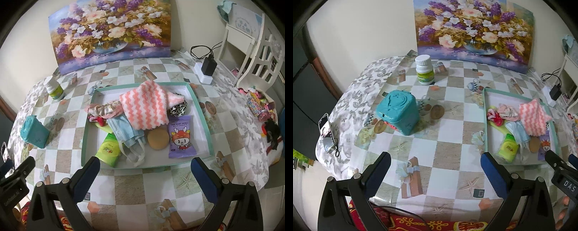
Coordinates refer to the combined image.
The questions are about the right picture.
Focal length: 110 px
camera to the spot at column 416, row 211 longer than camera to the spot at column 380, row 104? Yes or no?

No.

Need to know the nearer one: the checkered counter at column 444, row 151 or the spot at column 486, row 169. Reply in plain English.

That would be the spot at column 486, row 169.

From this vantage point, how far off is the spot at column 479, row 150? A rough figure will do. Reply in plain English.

Estimated at 25 centimetres.

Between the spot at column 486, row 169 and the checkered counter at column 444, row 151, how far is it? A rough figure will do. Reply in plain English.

Estimated: 17 centimetres.

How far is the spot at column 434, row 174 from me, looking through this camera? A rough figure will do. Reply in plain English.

23 centimetres or so.

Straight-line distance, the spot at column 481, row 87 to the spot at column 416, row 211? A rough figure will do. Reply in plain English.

Roughly 43 centimetres.

